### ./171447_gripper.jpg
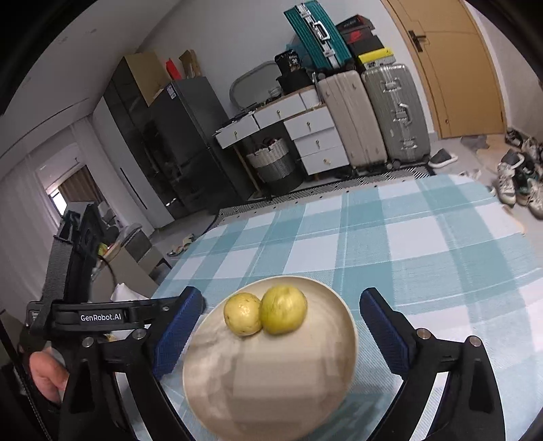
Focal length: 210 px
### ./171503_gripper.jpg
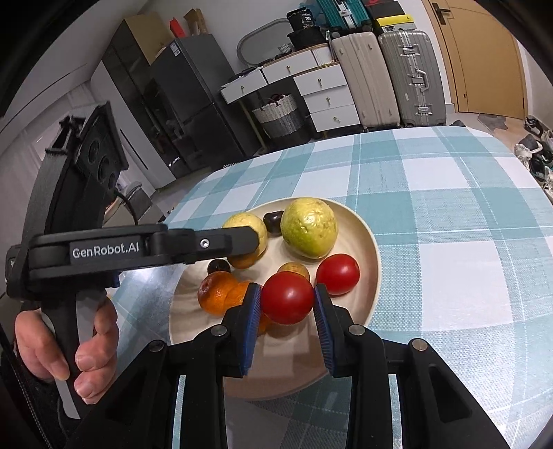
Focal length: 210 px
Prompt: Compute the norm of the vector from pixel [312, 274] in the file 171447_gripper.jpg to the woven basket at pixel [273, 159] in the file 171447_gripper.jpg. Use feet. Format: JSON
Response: {"answer_ft": 5.6}

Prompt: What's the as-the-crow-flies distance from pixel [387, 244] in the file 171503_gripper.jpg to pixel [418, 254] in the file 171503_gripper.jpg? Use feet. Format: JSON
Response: {"answer_ft": 0.1}

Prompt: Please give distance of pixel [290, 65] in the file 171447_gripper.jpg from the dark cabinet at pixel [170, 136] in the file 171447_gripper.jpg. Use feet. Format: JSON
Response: {"answer_ft": 4.7}

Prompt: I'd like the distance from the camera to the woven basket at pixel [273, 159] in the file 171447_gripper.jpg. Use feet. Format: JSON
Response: {"answer_ft": 5.9}

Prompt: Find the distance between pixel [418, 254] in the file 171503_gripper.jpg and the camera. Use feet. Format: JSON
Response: {"answer_ft": 0.5}

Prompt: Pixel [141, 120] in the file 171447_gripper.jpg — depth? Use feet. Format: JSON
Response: {"answer_ft": 6.3}

